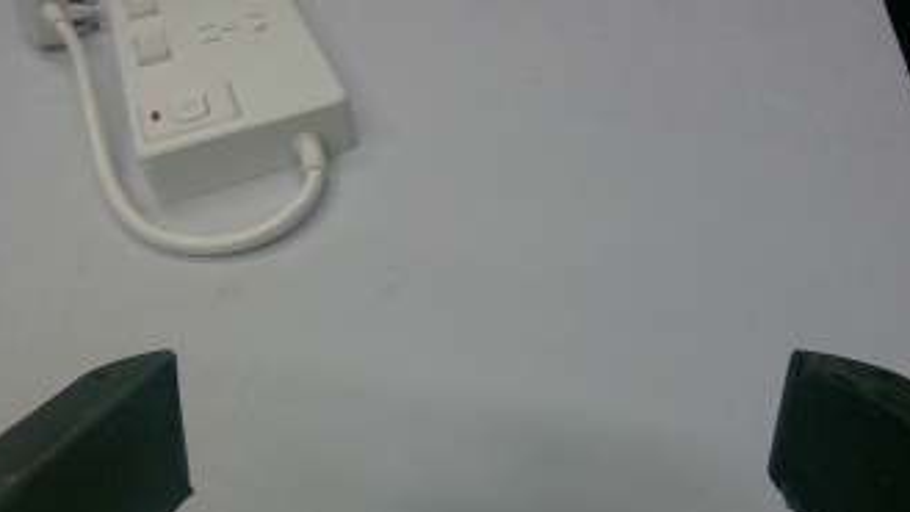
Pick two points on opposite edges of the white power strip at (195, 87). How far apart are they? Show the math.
Actual span ≈ 8.2 cm
Opposite edges: (127, 103), (321, 58)
Span in the image = √((321 - 127)² + (103 - 58)²) = 199 px
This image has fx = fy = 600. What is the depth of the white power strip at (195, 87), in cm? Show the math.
Depth = focal length · actual span / span in the image = 600 · 8.2 / 199 = 24.7 cm
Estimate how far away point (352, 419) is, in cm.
18.3
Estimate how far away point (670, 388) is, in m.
0.184
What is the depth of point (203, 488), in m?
0.172
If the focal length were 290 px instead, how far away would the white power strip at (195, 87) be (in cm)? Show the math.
Depth = focal length · actual span / span in the image = 290 · 8.2 / 199 = 11.9 cm
